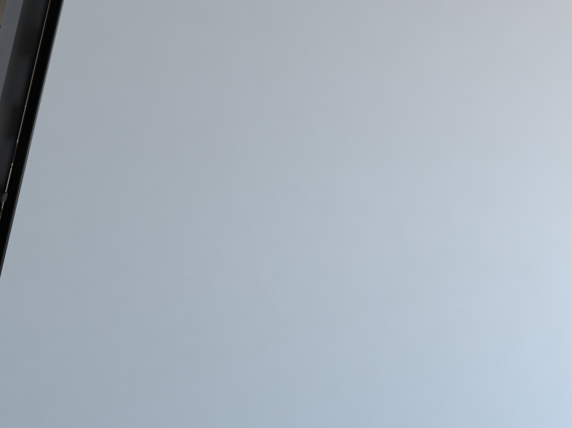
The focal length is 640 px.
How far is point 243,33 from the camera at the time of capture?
1.50m

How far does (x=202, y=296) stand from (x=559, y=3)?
1.31 metres

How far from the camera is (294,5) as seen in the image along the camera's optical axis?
5.06ft

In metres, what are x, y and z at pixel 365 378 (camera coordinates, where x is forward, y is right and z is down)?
(1.67, 0.21, 0.43)

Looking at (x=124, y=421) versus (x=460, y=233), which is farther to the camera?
(x=460, y=233)

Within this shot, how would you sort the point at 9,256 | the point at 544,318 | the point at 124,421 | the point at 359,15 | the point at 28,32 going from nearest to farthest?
the point at 9,256 → the point at 124,421 → the point at 359,15 → the point at 544,318 → the point at 28,32

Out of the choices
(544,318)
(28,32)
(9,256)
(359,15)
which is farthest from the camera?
(28,32)

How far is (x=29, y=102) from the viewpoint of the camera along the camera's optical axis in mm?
2777

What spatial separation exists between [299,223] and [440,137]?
46 centimetres

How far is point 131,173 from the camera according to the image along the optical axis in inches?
56.9

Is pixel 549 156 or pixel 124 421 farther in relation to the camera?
pixel 549 156

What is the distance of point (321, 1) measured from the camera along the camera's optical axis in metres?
1.56

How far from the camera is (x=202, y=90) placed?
4.86ft

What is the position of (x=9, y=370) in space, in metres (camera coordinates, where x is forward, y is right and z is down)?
(1.39, -0.57, 0.33)

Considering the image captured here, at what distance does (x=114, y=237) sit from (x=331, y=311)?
558mm

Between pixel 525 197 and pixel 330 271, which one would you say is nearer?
pixel 330 271

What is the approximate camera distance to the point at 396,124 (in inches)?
65.0

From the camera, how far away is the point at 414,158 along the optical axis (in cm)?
168

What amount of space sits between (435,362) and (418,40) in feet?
2.87

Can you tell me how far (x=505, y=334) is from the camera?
1.81 m

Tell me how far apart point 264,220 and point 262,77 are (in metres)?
0.34

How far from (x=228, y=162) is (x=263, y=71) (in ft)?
0.76

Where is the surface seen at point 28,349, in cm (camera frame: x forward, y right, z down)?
(140, -54, 29)
